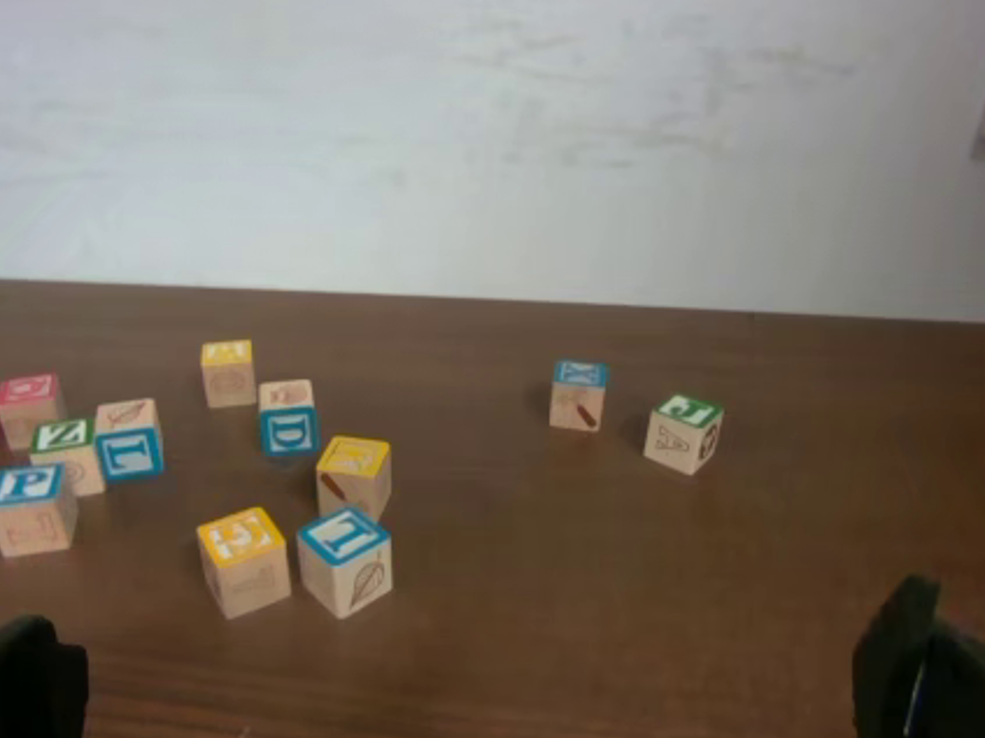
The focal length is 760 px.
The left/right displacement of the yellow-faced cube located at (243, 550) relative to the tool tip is 8.1 cm to the left.
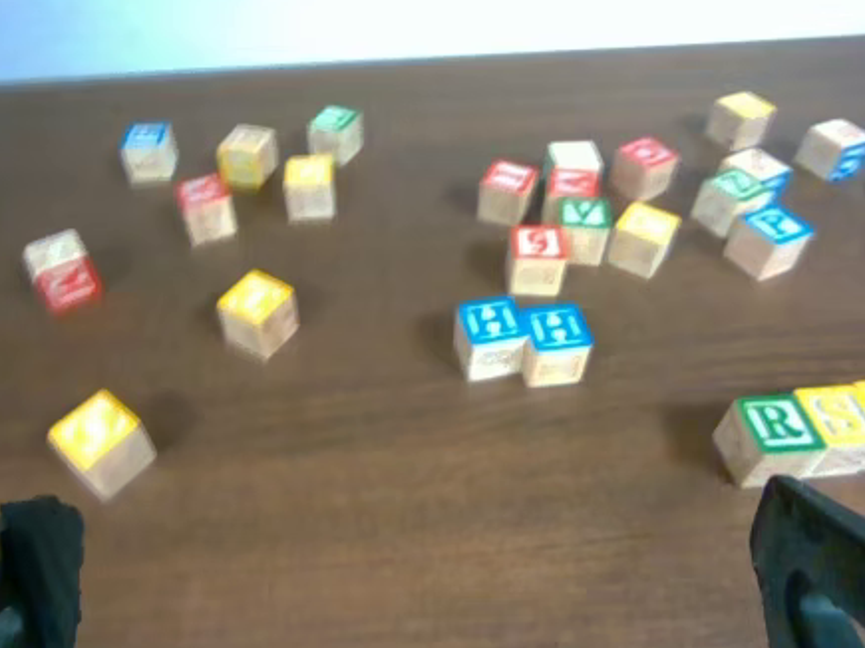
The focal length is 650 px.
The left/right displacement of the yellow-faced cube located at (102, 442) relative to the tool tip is 13.2 cm to the left.
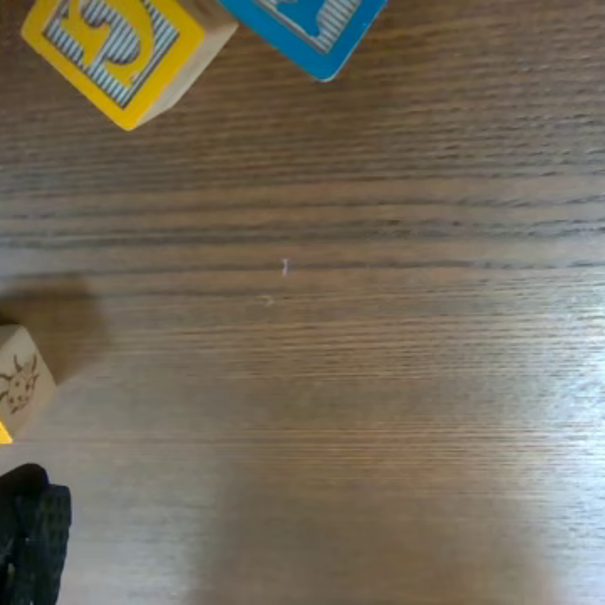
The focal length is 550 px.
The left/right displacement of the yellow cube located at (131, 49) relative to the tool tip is 4.1 cm to the left.
